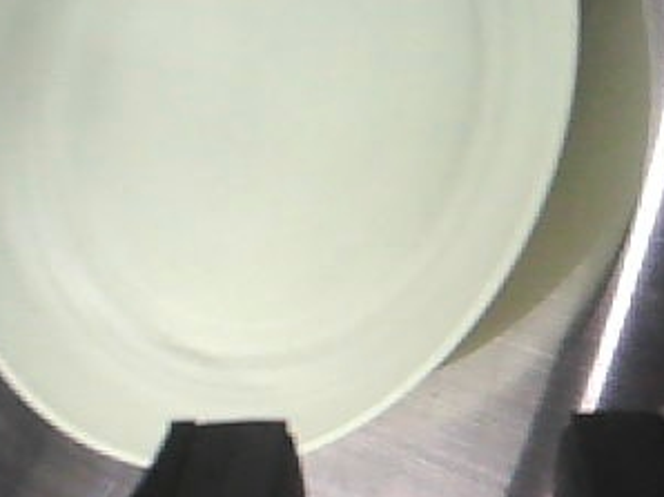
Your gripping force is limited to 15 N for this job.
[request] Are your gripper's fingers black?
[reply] Yes, your gripper's fingers are black.
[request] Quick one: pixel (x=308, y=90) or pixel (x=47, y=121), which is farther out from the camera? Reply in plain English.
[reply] It's pixel (x=47, y=121).
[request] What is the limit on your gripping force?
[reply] Your gripping force is limited to 15 N.
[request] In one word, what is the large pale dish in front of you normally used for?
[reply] Eating
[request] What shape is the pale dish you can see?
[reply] Round, with a raised rim
